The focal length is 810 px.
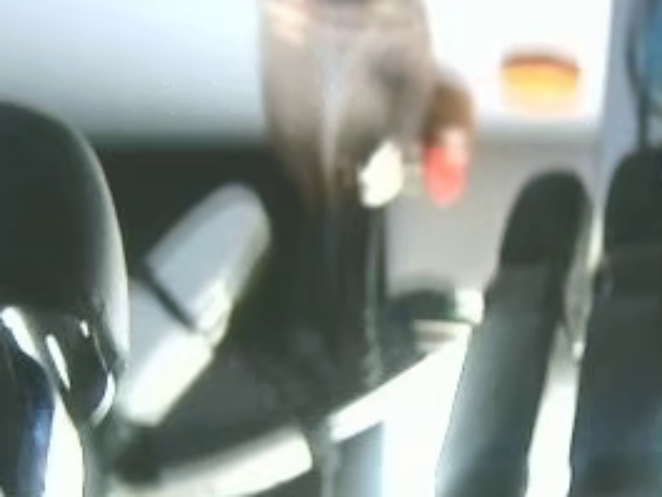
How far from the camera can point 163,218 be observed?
2.384ft

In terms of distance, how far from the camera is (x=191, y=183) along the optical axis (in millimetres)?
722

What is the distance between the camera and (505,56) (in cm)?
42.7

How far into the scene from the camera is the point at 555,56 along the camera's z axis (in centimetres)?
41.7

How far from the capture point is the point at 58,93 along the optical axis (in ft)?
2.038

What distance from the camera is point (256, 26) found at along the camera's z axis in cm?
45.4
